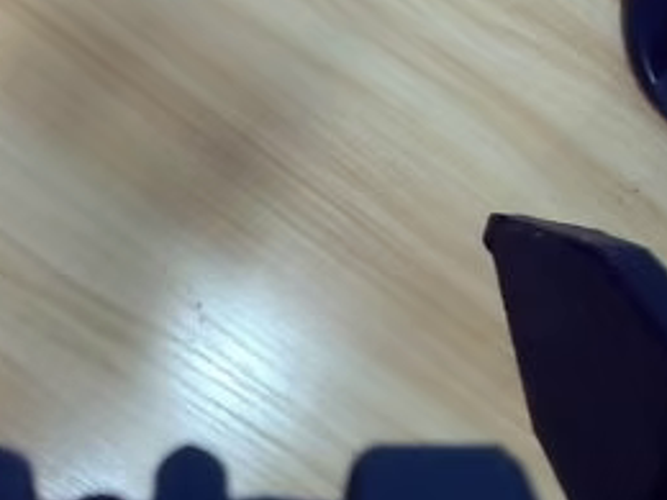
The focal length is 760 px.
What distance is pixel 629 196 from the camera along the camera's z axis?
32.6 centimetres

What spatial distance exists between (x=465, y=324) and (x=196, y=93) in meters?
0.14

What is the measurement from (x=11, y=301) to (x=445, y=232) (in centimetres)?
16.9

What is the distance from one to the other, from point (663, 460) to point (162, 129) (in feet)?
0.75

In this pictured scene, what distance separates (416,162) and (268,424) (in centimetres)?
11.6

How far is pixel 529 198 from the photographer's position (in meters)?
0.32

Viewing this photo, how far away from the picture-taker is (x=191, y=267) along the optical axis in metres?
0.28

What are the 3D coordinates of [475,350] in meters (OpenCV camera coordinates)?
(0.054, 0.039, 0.313)

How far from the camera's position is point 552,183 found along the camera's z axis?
31.9 cm

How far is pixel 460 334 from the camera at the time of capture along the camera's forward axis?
12.25 inches

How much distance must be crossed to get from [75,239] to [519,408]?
7.31 inches

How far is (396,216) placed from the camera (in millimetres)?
304

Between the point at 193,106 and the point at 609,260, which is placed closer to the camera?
the point at 609,260

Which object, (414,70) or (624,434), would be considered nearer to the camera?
(624,434)

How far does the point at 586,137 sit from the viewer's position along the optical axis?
0.32m

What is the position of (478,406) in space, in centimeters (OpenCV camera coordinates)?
(5.6, 6.2, 31.4)

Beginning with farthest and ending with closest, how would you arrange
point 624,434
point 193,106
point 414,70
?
point 414,70, point 193,106, point 624,434

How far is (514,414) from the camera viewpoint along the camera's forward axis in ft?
1.04

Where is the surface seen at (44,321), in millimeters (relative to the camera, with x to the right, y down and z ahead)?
(-108, 27, 273)

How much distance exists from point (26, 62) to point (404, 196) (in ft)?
0.50

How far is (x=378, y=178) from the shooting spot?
302 millimetres

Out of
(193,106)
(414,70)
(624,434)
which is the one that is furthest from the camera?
(414,70)

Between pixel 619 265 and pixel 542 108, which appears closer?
pixel 619 265
